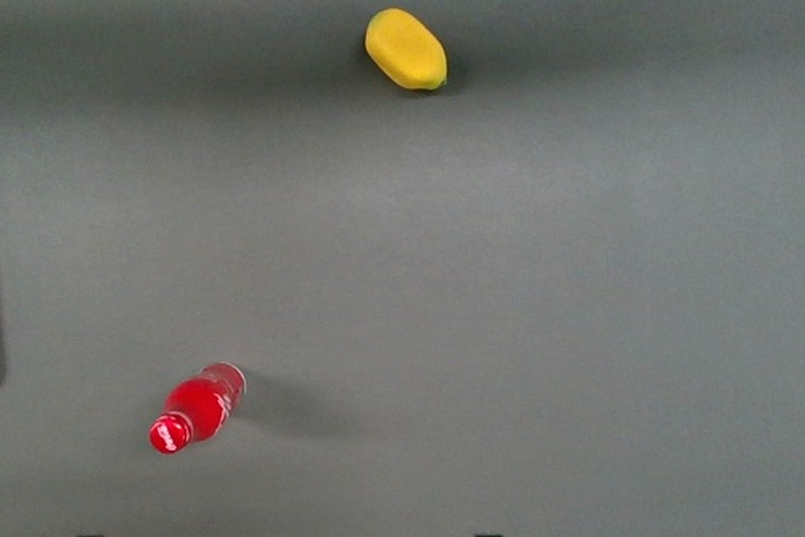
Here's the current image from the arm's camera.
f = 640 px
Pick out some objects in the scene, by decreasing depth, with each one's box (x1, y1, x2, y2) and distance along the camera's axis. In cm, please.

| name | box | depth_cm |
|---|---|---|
| yellow mango | [365, 8, 447, 90] | 53.9 |
| red bottle | [149, 363, 246, 453] | 49.3 |

